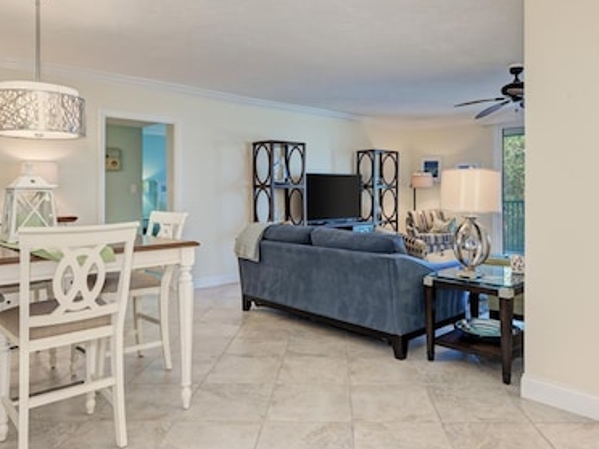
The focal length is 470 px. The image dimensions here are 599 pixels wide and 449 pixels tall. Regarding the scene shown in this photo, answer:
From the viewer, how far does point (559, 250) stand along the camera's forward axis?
2488mm

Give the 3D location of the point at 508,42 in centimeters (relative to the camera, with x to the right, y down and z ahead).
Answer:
(178, -156, 380)

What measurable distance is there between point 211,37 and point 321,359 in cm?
262

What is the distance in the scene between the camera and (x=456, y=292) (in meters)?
3.78

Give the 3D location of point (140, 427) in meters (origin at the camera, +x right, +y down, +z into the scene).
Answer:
(-0.80, 1.02, 2.54)

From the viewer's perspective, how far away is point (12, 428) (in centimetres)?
258

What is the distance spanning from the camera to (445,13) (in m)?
3.17

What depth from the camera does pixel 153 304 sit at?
5434 millimetres

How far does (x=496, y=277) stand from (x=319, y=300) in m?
1.45

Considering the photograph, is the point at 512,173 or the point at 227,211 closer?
the point at 227,211

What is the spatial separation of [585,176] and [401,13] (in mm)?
1681

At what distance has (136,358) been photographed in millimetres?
3613

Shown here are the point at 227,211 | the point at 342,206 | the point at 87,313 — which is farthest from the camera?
the point at 342,206

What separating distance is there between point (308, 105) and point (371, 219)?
2.28m

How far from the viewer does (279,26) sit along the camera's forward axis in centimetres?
344

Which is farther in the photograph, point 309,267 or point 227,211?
point 227,211

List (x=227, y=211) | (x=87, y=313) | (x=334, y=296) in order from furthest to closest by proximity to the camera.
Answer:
(x=227, y=211), (x=334, y=296), (x=87, y=313)

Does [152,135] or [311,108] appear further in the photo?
[152,135]

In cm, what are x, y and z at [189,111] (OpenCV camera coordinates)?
(-133, -139, 571)

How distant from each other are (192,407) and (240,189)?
12.8 ft

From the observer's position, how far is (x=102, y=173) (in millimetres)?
5063

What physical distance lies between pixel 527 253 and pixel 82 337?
2317mm

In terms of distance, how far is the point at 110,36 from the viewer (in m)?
3.70
